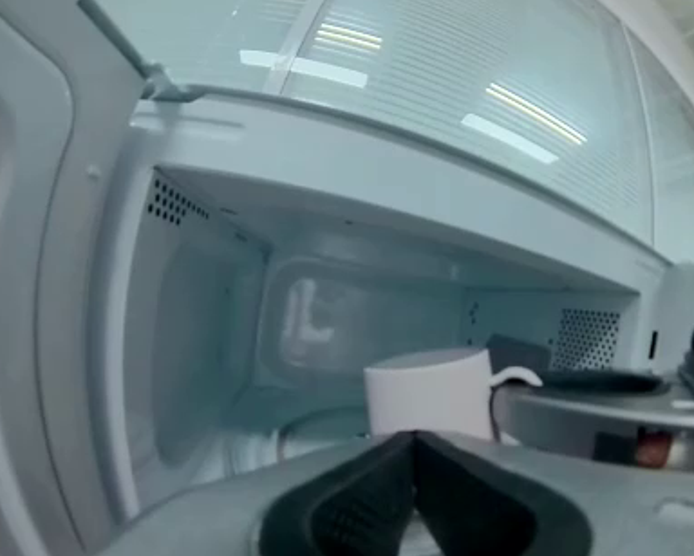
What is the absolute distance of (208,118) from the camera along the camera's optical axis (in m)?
0.106

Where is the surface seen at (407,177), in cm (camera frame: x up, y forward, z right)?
(4.5, 11.6, 2.6)

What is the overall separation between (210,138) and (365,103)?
17.55 inches

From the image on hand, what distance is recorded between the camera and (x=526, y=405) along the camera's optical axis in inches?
3.82

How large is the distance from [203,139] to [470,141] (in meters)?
0.522

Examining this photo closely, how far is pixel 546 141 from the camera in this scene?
498 millimetres

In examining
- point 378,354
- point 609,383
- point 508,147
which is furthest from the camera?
point 508,147

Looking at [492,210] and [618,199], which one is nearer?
[492,210]

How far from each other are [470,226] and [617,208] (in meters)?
0.793

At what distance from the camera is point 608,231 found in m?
0.125

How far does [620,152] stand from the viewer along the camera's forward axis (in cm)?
53.3

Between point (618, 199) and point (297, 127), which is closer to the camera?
point (297, 127)

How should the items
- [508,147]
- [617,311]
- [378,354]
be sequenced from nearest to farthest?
[617,311], [378,354], [508,147]

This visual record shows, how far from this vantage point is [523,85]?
1.644 ft

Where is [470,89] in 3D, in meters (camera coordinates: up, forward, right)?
(0.412, 0.484, 0.246)

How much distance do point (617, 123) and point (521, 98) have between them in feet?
1.412

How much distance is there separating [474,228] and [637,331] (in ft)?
0.542

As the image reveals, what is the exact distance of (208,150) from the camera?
4.22 inches

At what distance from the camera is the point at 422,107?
1.542 feet

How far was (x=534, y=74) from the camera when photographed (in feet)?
1.667

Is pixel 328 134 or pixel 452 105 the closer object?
pixel 328 134

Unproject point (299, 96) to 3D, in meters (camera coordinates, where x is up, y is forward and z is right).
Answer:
(0.320, 0.445, -0.093)

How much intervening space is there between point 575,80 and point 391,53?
0.574 meters
